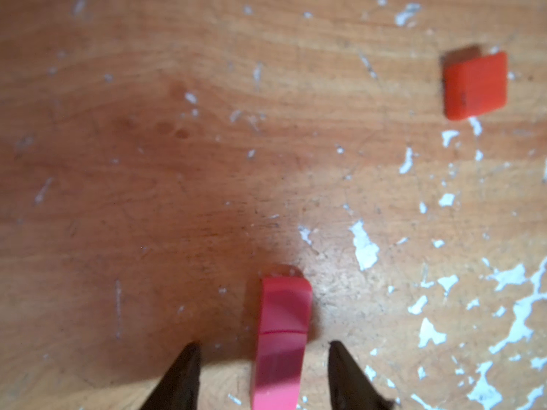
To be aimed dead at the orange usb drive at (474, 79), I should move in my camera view up.
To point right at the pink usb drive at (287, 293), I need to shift 0.8 centimetres right and 2.5 centimetres up.
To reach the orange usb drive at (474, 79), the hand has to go right.
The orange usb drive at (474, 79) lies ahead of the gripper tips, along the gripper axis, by 2.9 centimetres.
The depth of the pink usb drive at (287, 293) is 8.8 centimetres.
